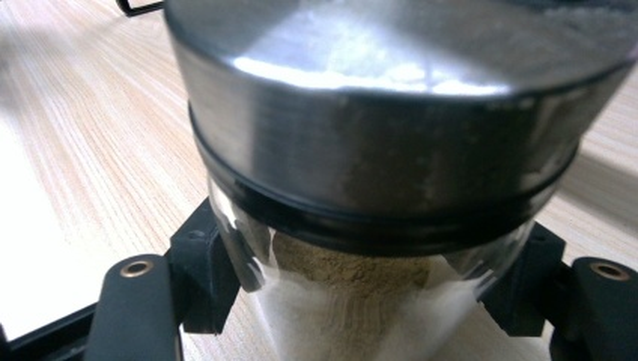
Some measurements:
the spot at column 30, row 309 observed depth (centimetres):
12.7
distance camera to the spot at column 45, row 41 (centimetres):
29.6
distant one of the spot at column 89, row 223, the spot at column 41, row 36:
spot at column 41, row 36
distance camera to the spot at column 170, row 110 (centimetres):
21.8
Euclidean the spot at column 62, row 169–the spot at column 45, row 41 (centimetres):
19.6
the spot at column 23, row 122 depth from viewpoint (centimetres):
21.3
